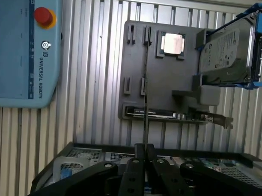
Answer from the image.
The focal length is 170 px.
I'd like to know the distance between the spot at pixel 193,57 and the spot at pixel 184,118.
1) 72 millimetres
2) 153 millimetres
2) 153 millimetres
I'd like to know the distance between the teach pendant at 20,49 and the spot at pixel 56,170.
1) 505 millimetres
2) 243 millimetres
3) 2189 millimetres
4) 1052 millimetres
2) 243 millimetres
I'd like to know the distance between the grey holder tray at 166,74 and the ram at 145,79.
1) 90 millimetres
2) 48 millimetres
2) 48 millimetres
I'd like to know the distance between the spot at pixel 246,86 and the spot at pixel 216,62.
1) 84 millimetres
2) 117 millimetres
1) 84 millimetres
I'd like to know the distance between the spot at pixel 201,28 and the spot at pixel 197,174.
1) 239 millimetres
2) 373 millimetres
2) 373 millimetres
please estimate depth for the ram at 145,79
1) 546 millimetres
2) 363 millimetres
2) 363 millimetres
